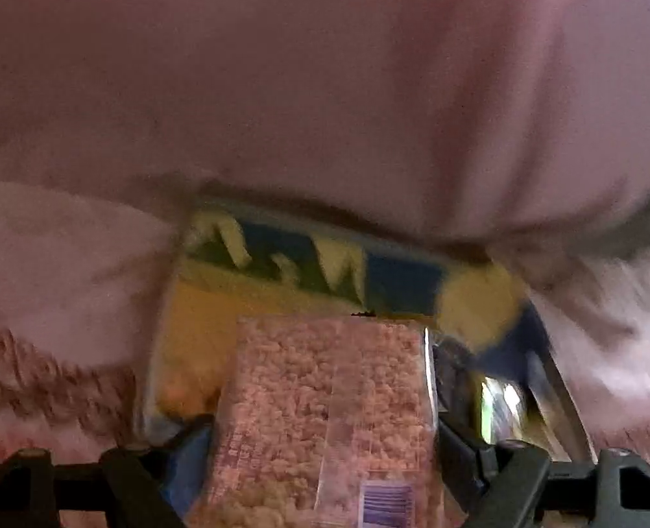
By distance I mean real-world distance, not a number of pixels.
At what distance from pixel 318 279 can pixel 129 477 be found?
37.6 cm

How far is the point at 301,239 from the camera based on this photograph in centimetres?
46.9

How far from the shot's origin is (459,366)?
413 mm

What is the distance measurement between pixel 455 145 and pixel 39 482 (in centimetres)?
52.4

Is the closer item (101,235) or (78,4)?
(101,235)

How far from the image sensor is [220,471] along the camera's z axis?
0.398ft

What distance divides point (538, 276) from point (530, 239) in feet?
0.178

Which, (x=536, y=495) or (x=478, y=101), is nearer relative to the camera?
(x=536, y=495)

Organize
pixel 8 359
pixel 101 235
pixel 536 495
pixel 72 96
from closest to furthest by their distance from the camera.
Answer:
pixel 536 495 < pixel 8 359 < pixel 101 235 < pixel 72 96

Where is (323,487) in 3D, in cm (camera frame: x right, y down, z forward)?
(0.0, 5.9, 11.7)

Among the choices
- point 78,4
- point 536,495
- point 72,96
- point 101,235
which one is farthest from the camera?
point 72,96

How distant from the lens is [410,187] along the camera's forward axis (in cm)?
55.7

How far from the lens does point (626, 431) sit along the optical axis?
39.8 centimetres

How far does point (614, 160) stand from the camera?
517 mm

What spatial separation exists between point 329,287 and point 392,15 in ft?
1.024

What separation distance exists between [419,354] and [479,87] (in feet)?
1.384

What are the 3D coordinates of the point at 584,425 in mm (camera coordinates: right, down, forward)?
(250, 149, 394)

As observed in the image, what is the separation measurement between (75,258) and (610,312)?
61.6cm

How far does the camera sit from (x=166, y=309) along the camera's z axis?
338 mm

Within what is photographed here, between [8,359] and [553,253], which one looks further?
[553,253]

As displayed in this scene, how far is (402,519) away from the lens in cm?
11.1

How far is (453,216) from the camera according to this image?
0.562 metres

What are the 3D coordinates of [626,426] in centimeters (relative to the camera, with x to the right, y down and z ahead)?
(30.6, 15.7, 39.7)
